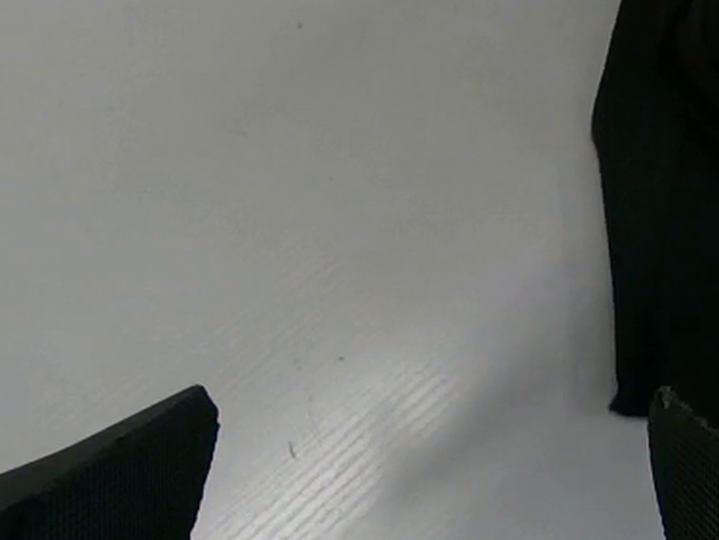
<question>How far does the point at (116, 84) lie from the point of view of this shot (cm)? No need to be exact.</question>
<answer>The point at (116, 84) sits about 41 cm away.</answer>
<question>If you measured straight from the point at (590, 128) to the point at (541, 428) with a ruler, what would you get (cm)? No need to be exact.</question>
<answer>Just about 15 cm.</answer>
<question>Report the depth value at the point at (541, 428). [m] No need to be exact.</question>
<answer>About 0.35 m.</answer>
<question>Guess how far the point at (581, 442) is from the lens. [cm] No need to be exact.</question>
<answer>34 cm from the camera.</answer>
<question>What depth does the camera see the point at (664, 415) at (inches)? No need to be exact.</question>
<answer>Roughly 5 in from the viewpoint.</answer>
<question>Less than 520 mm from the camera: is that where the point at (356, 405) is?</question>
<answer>yes</answer>
